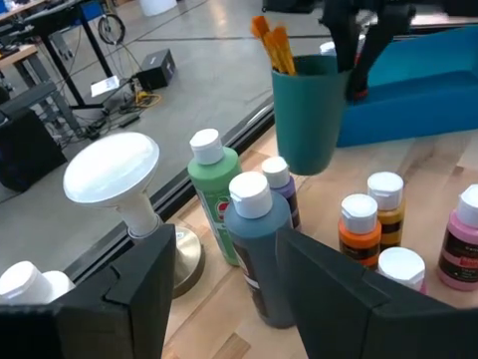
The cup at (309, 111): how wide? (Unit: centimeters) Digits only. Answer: 6.9
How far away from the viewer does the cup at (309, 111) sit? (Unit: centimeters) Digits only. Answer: 32.9
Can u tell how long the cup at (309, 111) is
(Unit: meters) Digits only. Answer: 0.135
